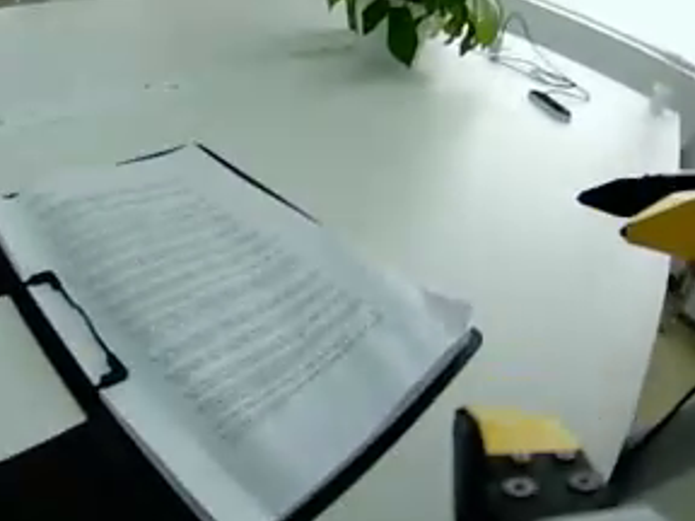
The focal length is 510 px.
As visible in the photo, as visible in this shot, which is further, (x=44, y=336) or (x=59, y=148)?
(x=59, y=148)

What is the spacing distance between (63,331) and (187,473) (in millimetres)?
109

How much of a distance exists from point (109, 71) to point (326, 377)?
1.712ft

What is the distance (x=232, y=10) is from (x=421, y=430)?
102.0 cm

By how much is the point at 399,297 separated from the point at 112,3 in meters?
0.942

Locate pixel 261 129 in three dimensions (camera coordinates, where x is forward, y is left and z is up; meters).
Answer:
(0.533, 0.091, 0.143)

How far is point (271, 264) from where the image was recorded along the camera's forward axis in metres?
0.345

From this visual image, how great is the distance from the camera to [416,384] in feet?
0.947

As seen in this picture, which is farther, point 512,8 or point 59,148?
point 512,8

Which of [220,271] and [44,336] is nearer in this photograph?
[44,336]

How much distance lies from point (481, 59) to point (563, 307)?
36.69 inches

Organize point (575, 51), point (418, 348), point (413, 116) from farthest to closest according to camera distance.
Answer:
point (575, 51) → point (413, 116) → point (418, 348)

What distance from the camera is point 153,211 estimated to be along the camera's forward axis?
0.354 m

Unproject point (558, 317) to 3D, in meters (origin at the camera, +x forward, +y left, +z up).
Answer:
(0.398, -0.178, -0.051)

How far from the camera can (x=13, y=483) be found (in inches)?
7.00

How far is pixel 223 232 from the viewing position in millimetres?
359

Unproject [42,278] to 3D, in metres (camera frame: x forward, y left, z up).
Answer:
(0.268, 0.182, -0.016)

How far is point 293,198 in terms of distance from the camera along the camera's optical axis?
1.421 feet

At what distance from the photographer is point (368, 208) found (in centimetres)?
45.5

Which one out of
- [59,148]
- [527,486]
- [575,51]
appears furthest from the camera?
[575,51]

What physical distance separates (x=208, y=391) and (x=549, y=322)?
0.897ft

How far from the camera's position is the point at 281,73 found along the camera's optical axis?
2.295 feet

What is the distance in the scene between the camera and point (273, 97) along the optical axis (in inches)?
24.35
